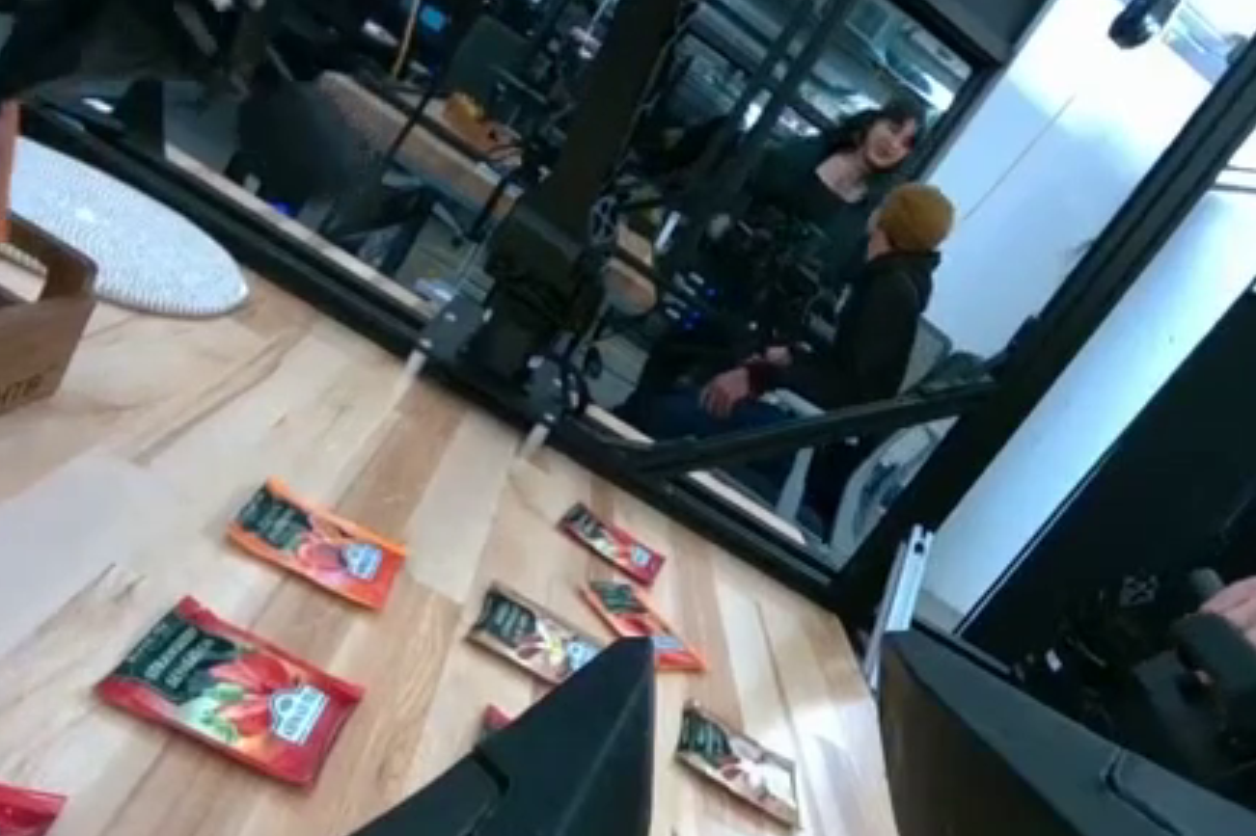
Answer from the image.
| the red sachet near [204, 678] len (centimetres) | 7.4 |
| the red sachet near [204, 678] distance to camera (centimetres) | 32.6 |
